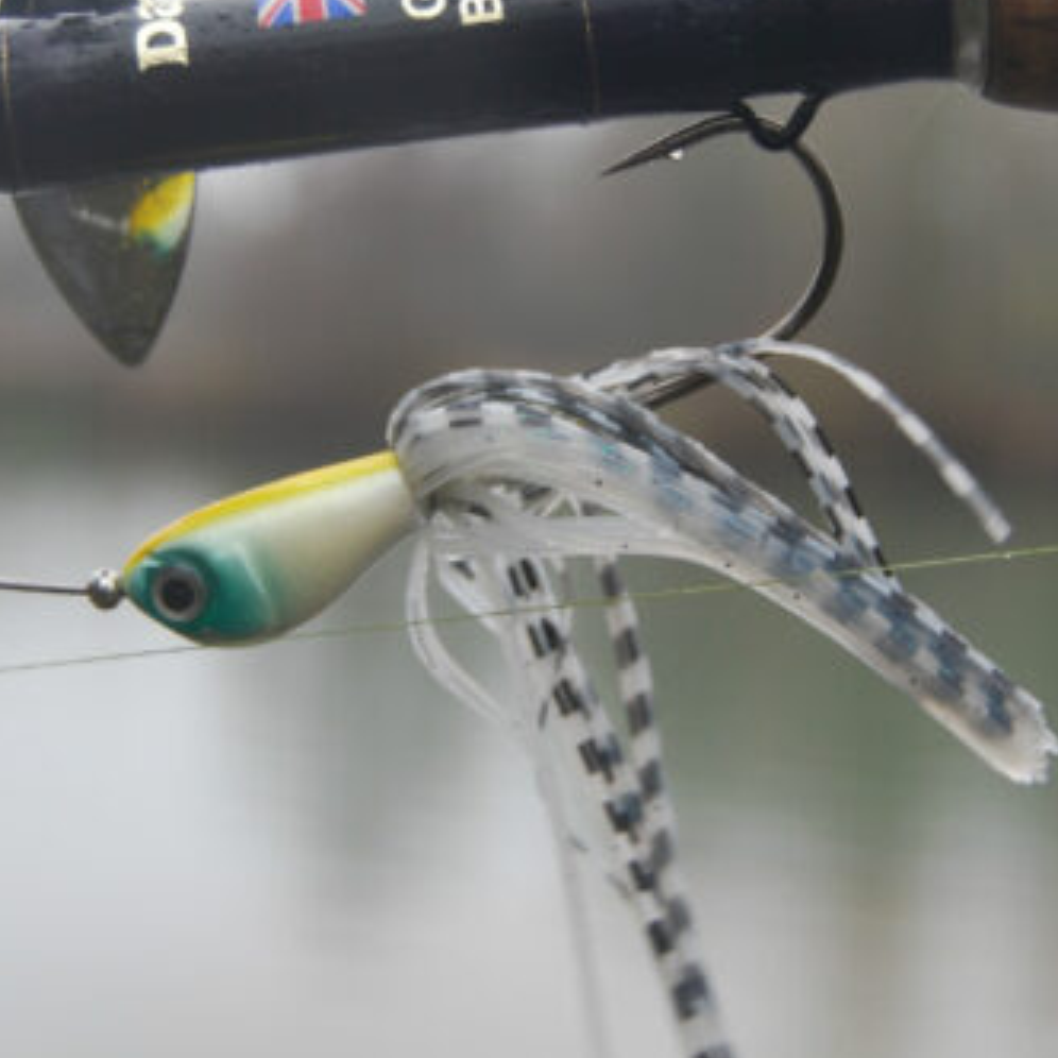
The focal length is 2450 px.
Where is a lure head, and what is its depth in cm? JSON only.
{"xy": [269, 552], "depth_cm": 16.8}
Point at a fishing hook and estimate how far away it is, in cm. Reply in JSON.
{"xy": [820, 195], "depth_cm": 18.4}
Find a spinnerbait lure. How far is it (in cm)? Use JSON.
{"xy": [517, 584], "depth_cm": 17.9}
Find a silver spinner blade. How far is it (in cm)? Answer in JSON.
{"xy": [103, 215], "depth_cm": 18.9}
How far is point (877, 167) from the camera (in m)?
0.225
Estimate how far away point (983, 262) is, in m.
0.226
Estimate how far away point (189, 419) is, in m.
0.225
